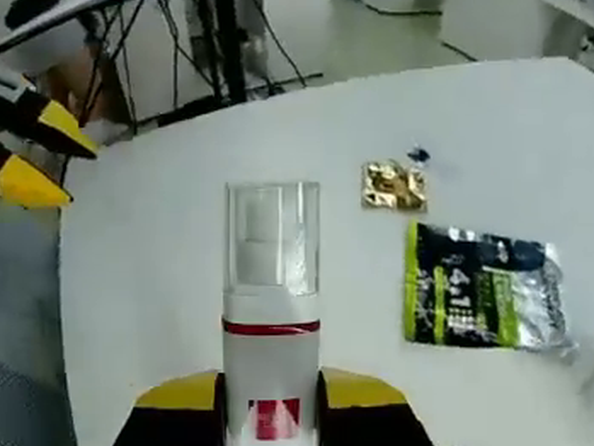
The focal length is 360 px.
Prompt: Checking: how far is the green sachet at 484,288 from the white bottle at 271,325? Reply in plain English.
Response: Best guess: 22.7 centimetres.

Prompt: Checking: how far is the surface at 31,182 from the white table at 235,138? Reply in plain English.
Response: Best guess: 25.7 centimetres.

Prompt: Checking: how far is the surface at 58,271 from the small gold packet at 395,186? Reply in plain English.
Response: Best guess: 32.9 centimetres.

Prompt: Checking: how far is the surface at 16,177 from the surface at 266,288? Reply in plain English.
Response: Best guess: 16.8 centimetres.

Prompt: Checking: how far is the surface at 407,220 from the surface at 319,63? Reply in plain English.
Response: Best guess: 194.7 centimetres.

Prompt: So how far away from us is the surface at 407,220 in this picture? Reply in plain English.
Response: I'd estimate 31.0 centimetres.

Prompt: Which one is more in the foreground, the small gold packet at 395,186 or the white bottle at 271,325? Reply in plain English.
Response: The white bottle is closer.

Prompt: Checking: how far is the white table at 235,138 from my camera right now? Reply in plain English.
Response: About 39.6 centimetres.

